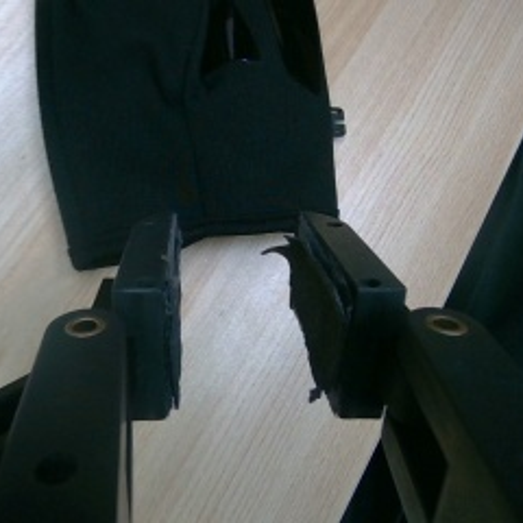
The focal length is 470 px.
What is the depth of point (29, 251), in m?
0.148
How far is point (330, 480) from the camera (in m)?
0.160
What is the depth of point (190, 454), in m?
0.151
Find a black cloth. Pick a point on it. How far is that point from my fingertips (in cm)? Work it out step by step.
Where the fingertips would meet: at (247, 270), depth ≈ 11.2 cm
Black cloth: at (184, 96), depth ≈ 15.1 cm
Ahead = object depth - fingertip depth = 15.1 - 11.2 = 3.9 cm
Right of the fingertips ≈ -1.7 cm
Down from the fingertips ≈ -5.5 cm
Distance = √(ahead² + right² + down²) = √(3.9² + (-1.7)² + (-5.5)²) = 7.0 cm
